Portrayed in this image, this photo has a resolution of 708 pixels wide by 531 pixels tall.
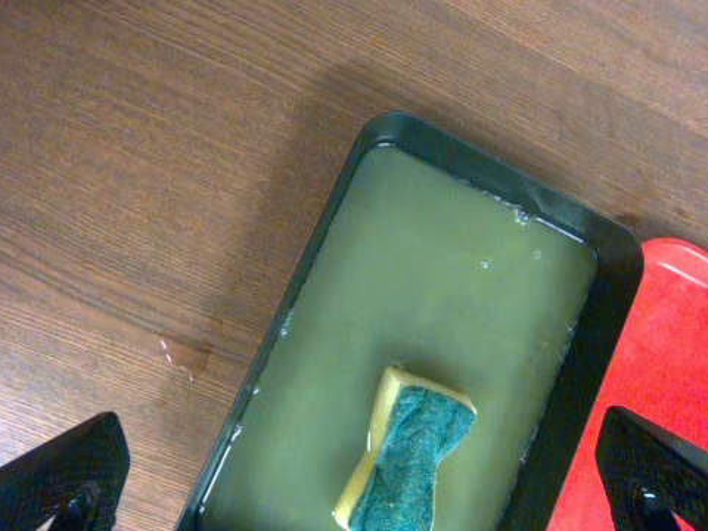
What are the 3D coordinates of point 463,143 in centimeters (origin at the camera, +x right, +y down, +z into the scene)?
(6.2, -6.9, 27.0)

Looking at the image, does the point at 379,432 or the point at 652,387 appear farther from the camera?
the point at 652,387

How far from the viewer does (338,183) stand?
0.266 m

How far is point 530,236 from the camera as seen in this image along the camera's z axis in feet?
1.030

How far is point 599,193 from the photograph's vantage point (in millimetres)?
328

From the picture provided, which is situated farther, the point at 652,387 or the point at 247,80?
the point at 652,387

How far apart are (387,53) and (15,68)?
22.2 centimetres

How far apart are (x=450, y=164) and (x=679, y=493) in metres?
0.249

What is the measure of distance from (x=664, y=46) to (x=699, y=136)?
0.234 ft

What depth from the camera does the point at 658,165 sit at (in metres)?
0.336

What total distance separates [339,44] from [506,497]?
0.309 metres

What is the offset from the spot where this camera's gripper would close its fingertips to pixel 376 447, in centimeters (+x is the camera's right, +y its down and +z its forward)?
(1.2, 7.2, 18.2)

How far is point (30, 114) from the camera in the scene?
280 mm

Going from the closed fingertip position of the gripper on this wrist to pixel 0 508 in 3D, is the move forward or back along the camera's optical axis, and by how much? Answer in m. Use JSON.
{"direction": "back", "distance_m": 0.030}

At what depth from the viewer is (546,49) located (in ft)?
1.078

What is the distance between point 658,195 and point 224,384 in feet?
1.056

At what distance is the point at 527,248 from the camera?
313 mm

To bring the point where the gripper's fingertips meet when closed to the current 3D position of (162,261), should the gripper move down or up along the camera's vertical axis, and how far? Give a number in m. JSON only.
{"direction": "up", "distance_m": 0.036}

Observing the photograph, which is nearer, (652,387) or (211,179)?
(211,179)

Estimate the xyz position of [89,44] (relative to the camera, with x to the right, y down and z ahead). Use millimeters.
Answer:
(-158, -131, 287)

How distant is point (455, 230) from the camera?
0.308 metres

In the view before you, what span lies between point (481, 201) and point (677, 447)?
251 millimetres

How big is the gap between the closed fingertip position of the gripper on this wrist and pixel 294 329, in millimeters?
198

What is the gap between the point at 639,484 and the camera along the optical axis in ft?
0.264

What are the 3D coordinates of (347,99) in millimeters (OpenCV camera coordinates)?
(-4, -106, 307)
